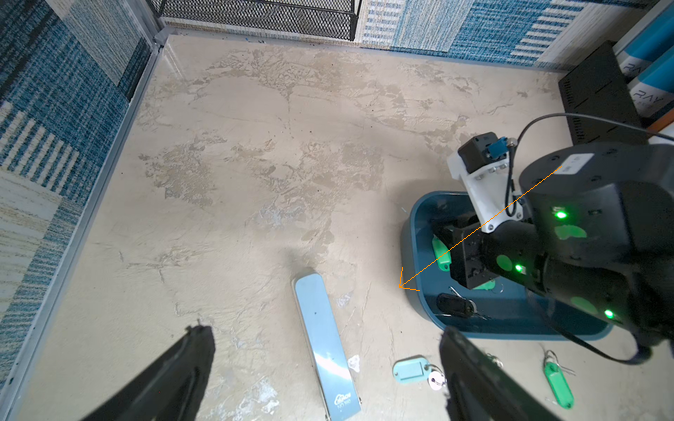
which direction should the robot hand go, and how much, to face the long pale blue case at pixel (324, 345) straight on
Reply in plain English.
About 2 mm left and 146 mm down.
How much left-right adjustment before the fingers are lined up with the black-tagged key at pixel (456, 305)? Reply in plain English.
Estimate: 178 mm right.
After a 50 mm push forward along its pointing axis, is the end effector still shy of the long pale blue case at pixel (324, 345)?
yes
